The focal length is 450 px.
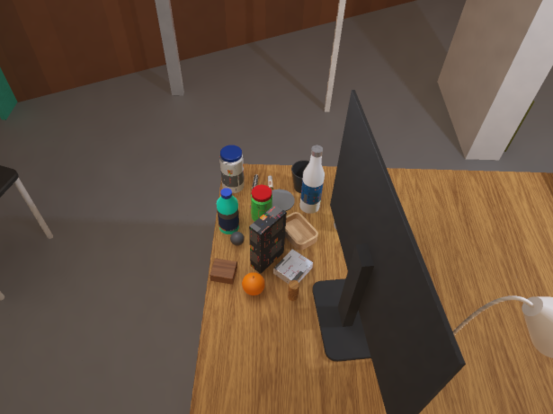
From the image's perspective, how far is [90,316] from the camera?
6.477 feet

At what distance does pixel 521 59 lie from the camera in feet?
7.332

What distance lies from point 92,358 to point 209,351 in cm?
105.3

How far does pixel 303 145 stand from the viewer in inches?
109.19

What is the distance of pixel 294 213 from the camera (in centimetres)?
131.4

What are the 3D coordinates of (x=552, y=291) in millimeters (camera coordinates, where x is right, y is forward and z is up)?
(724, 1200, -222)

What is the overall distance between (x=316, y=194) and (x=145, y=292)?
115.5 centimetres

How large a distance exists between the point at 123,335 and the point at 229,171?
1.049m

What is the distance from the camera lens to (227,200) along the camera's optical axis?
1.200m

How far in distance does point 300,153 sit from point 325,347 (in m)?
1.794

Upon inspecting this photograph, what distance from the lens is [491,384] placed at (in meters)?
1.030

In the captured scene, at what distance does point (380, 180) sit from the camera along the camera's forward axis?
83.1 cm

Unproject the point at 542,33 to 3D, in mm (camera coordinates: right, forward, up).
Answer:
(1218, 2136, 796)

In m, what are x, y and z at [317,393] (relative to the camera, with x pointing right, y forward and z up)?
(0.093, 1.001, -0.423)

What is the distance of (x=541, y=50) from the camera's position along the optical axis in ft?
7.215

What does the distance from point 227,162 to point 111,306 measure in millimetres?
1114

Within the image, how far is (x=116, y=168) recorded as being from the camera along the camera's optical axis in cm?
260.1
